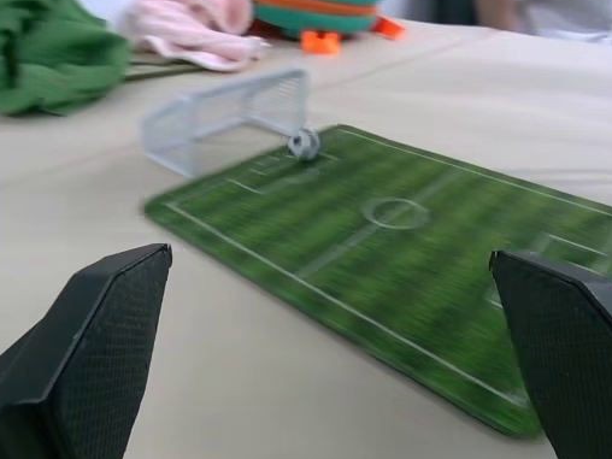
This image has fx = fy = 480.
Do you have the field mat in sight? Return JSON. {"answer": true}
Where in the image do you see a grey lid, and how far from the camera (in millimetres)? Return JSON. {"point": null, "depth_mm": null}
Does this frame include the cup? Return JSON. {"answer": false}
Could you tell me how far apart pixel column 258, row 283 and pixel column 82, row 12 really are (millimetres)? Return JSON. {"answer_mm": 449}
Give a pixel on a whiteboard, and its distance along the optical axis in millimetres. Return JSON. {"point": null, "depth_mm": null}
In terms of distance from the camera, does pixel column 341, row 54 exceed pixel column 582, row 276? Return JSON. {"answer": true}
